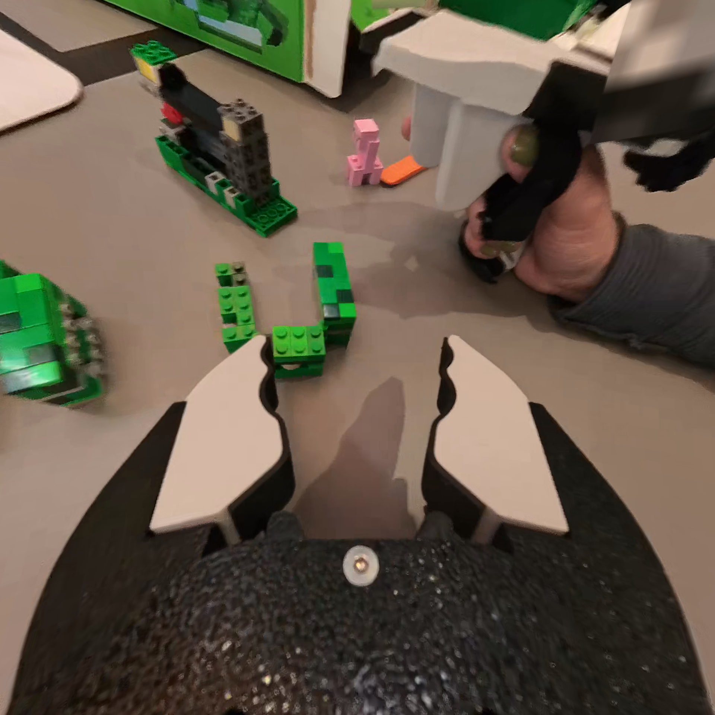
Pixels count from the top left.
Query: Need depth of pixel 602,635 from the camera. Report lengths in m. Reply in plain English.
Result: Around 0.045 metres.
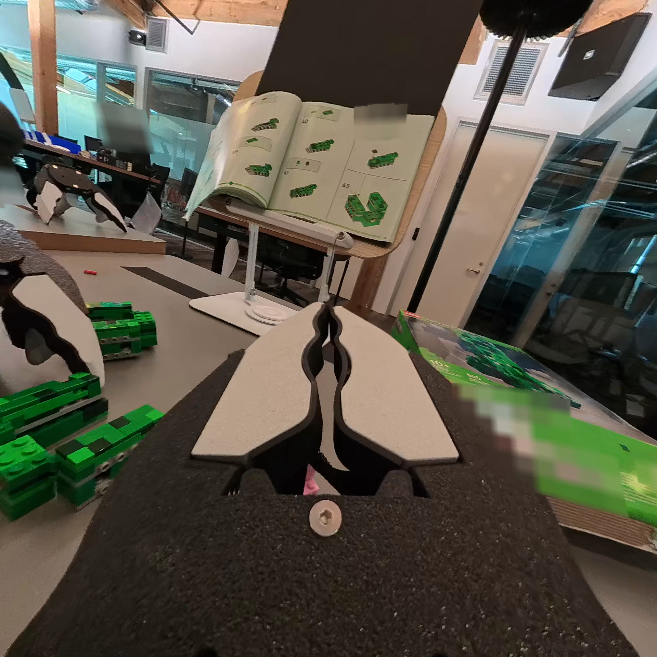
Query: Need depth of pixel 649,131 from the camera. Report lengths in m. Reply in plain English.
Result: Around 2.584 metres.
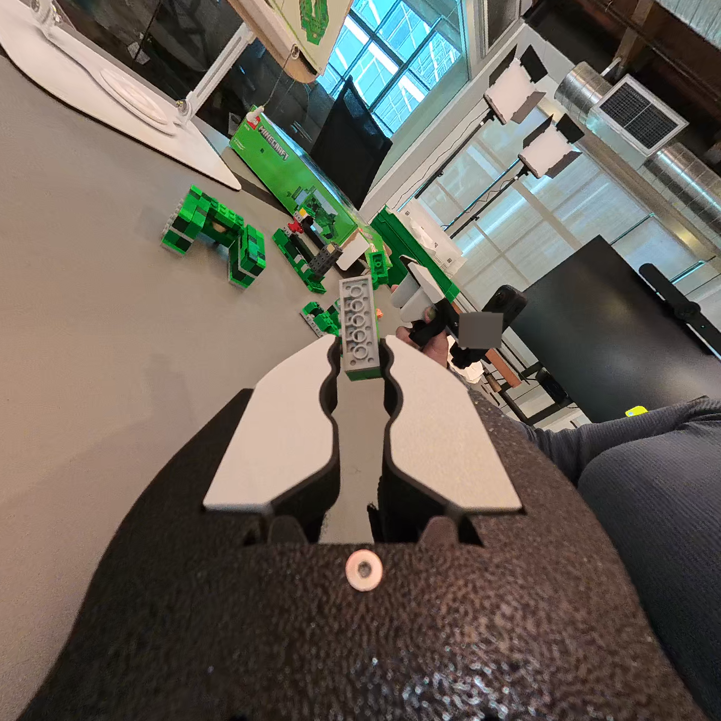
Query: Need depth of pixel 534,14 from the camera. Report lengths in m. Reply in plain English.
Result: Around 3.270 metres.
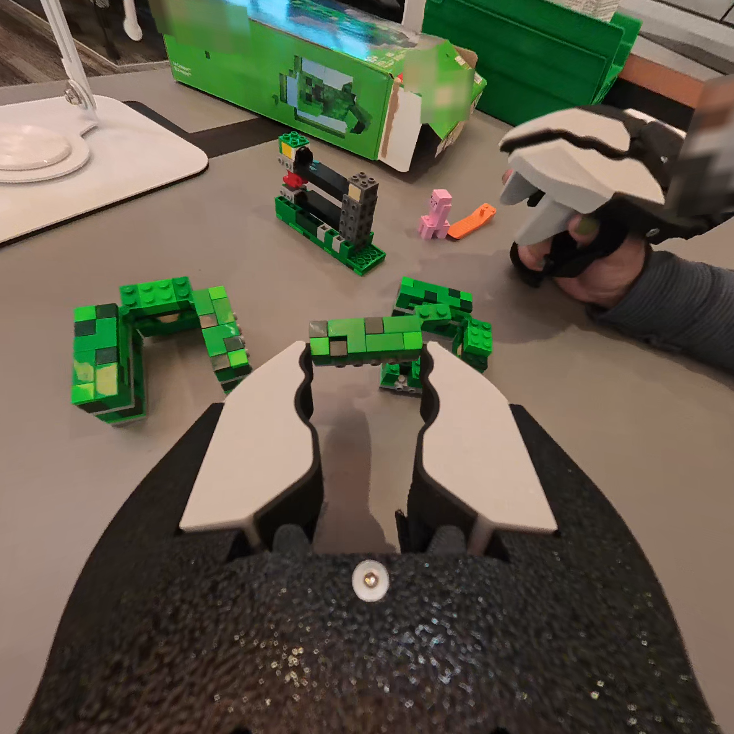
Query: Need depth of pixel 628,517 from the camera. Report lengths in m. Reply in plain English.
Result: Around 0.176 metres.
